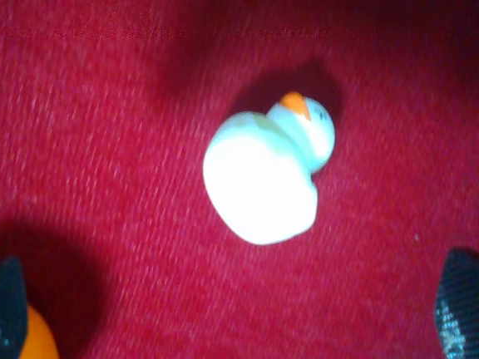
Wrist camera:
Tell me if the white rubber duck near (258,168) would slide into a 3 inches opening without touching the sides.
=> yep
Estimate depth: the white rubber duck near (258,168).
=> Depth: 6.6 inches.
